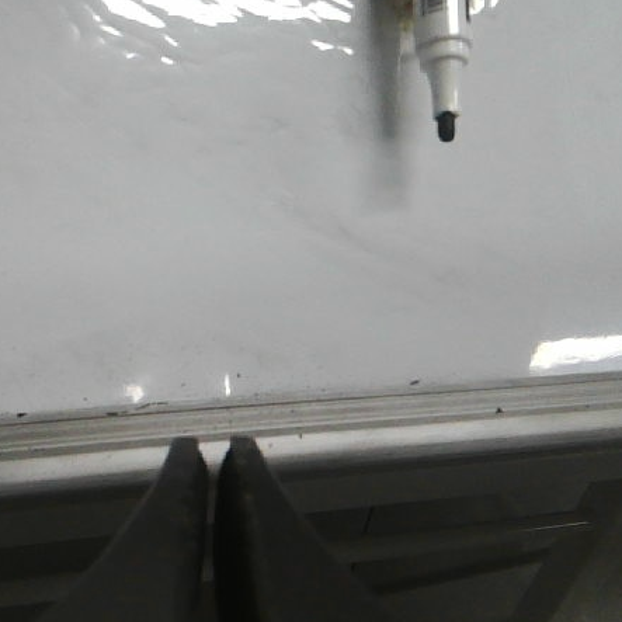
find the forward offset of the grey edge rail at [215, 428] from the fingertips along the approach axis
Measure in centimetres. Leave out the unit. 6
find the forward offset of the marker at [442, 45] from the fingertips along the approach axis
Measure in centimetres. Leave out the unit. 11
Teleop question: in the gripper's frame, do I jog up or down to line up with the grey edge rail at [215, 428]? down
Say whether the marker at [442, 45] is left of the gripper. nope
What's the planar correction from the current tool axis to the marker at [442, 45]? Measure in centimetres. right 7, up 7
